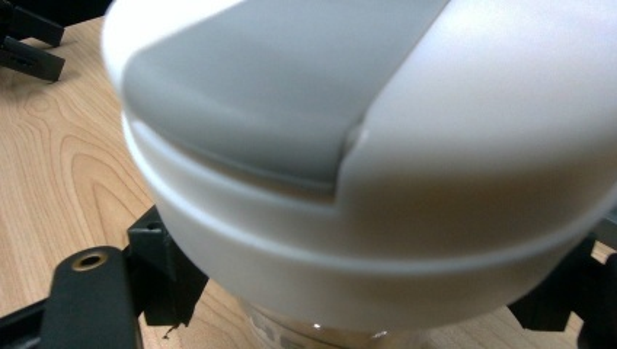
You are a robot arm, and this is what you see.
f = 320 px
The vector from the surface at (x=41, y=101) to the surface at (x=29, y=141) has a length of 0.061 metres.
The surface at (x=72, y=93) is farther from the camera than the surface at (x=101, y=263) by 0.208 metres.
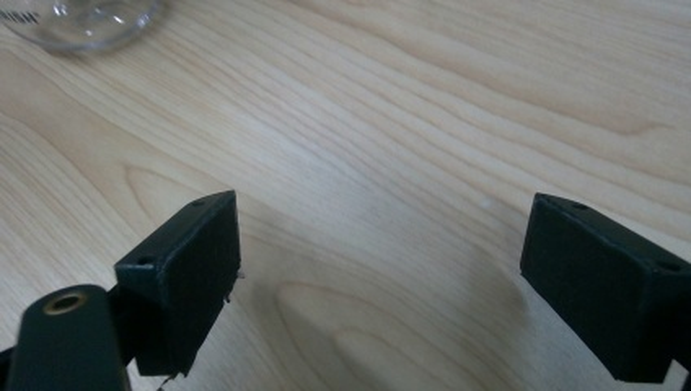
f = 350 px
The vector from the surface at (x=460, y=131) to the surface at (x=551, y=289) has a length of 0.070 metres.
The surface at (x=460, y=131) is farther from the camera than the surface at (x=545, y=253) by 0.051 metres.
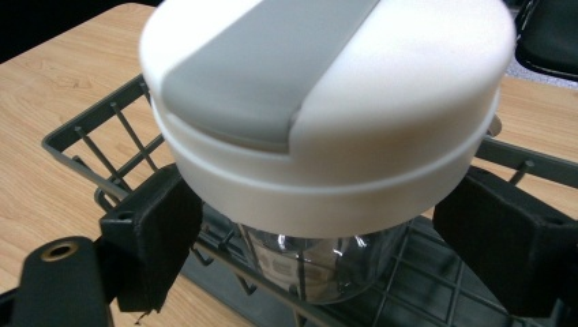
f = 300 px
The vector from the surface at (x=468, y=235) to the surface at (x=149, y=304) has a length of 0.082 metres.
The surface at (x=570, y=91) is farther from the camera than the surface at (x=468, y=235) by 0.205 metres.
